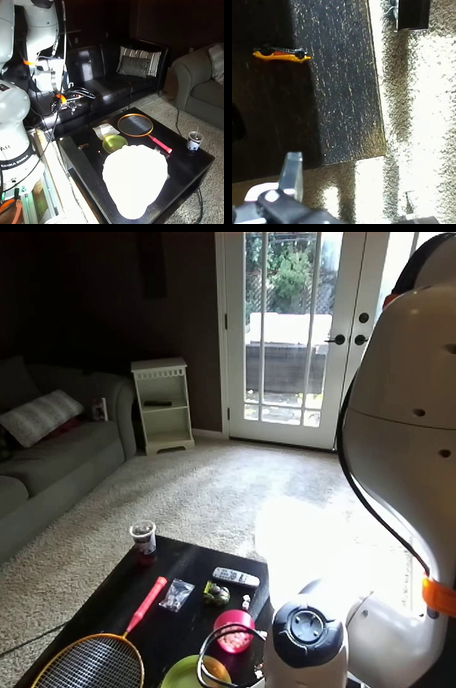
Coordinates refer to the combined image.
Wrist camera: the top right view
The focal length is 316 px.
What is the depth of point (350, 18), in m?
0.42
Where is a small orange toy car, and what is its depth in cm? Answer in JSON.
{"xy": [281, 56], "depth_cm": 40.7}
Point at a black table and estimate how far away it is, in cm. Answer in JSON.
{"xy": [347, 110], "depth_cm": 46.3}
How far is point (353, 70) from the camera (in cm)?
44.5
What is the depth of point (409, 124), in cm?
90.8
